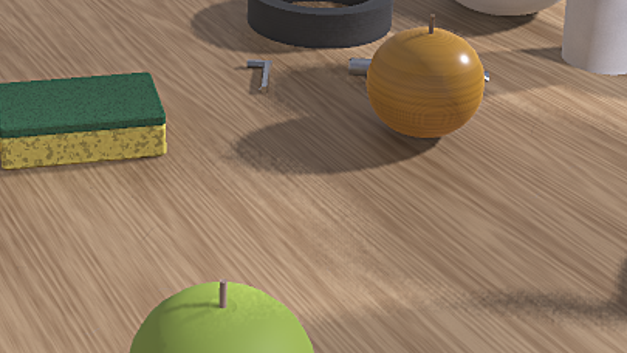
Which one is farther, camera-wise: pixel (149, 243) or pixel (191, 296)? Tell me briefly.
Answer: Pixel (149, 243) is the farther one.
distance pixel (191, 296) and the sponge at (79, 121)
Tell me briefly.
Answer: About 199 millimeters.
Which one is closer up, the sponge at (79, 121) or pixel (338, 59)? Tell me briefly.
Answer: The sponge at (79, 121), I think.
Has pixel (149, 336) got more than 620 millimeters of space between it and the camera?
Answer: No.
What's the camera depth reading for pixel (164, 217)? Tell me briefly.
Answer: Its depth is about 481 millimeters.
What's the depth of pixel (428, 99) in this frame? Tell me briefly.
Answer: I'd say 531 millimeters.
